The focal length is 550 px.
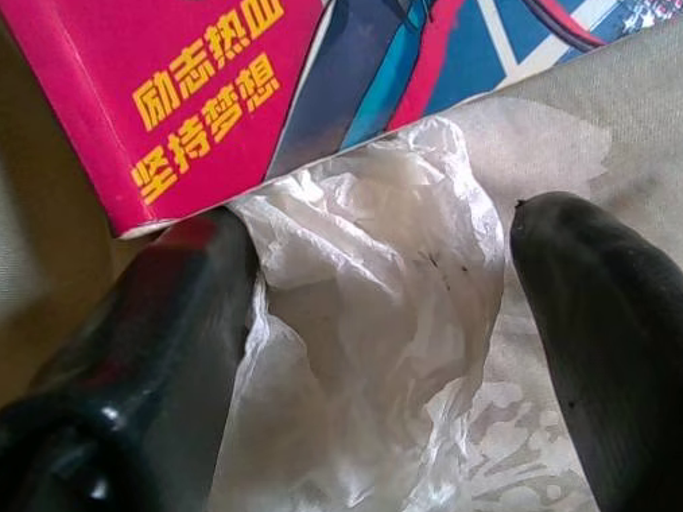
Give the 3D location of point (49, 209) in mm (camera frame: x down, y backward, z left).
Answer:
(-8, -99, 51)

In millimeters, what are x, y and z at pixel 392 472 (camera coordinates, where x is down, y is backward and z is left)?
(39, -97, -9)

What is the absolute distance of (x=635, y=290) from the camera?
6.3 cm

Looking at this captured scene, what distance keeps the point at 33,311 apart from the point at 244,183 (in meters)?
0.048

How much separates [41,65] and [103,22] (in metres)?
0.010

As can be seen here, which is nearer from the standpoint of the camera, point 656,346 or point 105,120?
point 656,346

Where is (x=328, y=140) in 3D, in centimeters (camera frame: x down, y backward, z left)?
(-1.9, -9.1, 0.2)

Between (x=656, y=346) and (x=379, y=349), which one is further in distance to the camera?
(x=379, y=349)

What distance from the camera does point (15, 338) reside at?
10.3 cm

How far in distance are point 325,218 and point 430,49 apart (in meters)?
0.034

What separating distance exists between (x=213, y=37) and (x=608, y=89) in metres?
0.072

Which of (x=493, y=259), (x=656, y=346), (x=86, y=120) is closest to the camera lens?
(x=656, y=346)

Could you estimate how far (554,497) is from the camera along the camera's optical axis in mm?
116

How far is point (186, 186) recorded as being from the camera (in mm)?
86

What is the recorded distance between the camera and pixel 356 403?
0.314 ft

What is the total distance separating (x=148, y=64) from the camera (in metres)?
0.082

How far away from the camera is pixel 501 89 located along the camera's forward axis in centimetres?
9.4

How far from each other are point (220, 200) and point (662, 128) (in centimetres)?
8.4

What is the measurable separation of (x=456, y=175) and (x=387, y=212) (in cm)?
1.5

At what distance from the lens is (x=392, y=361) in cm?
9.5

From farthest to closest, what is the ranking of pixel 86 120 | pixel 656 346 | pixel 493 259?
pixel 493 259, pixel 86 120, pixel 656 346

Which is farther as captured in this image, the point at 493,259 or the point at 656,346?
the point at 493,259

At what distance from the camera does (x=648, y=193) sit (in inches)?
4.11
